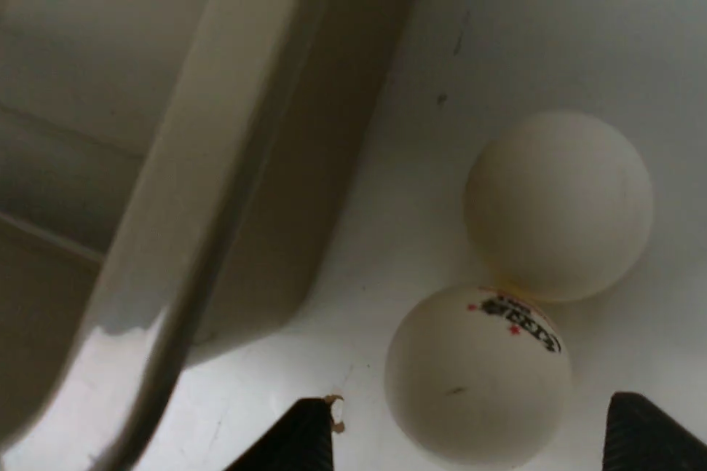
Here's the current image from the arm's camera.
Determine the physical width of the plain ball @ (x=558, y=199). 38 mm or so.
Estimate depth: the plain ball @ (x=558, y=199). The camera is 131 mm from the plain ball @ (x=558, y=199).
